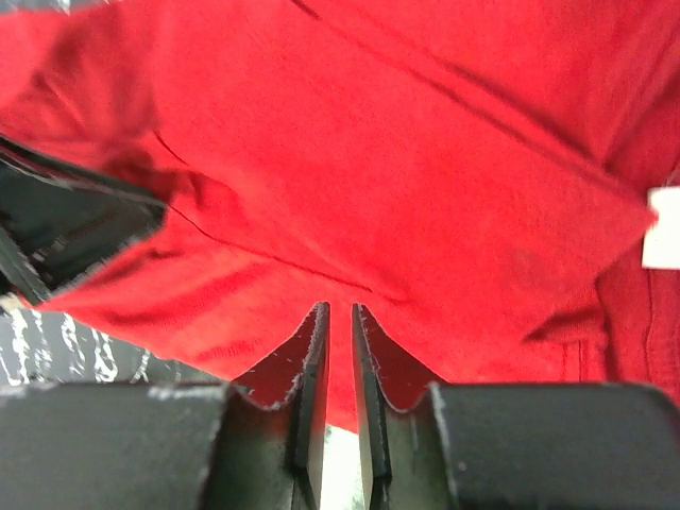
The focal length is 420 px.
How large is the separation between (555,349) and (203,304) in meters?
0.194

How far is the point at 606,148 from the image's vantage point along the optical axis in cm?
13.7

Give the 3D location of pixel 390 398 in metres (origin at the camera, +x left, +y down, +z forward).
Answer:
(-0.008, 0.023, 0.068)

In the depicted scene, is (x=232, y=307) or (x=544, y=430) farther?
(x=232, y=307)

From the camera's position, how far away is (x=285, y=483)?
2.47 inches

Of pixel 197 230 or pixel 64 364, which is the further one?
pixel 64 364

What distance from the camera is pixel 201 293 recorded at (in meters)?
0.256

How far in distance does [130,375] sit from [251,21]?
0.927ft

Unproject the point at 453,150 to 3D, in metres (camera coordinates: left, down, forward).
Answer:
(-0.043, -0.043, 0.164)

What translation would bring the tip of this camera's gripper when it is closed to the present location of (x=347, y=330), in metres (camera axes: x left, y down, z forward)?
(-0.004, 0.018, 0.067)

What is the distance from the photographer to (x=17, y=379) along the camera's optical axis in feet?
1.465

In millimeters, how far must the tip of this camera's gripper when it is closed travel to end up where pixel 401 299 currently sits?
47

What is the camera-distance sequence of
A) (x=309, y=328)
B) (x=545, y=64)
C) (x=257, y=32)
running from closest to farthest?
(x=309, y=328) < (x=545, y=64) < (x=257, y=32)

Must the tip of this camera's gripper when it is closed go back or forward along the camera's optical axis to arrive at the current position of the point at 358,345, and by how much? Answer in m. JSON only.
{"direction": "back", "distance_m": 0.041}

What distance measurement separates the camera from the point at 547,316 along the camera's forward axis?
15.7cm

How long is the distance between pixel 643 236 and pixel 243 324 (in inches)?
7.98

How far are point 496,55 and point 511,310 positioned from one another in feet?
0.315

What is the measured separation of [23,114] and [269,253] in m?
0.239

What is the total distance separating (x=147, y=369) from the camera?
1.059 ft

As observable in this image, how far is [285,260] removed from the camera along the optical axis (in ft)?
0.734

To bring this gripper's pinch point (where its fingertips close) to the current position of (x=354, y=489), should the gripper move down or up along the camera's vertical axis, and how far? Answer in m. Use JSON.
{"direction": "down", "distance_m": 0.118}

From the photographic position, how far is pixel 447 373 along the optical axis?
0.624 feet

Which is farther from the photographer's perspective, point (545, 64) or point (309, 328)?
point (545, 64)

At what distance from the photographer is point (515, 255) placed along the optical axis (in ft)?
0.521

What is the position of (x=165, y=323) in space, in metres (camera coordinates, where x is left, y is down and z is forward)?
(0.118, 0.042, 0.274)

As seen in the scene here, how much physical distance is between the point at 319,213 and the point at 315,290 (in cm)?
4.6

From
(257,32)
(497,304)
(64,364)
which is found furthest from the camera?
(64,364)
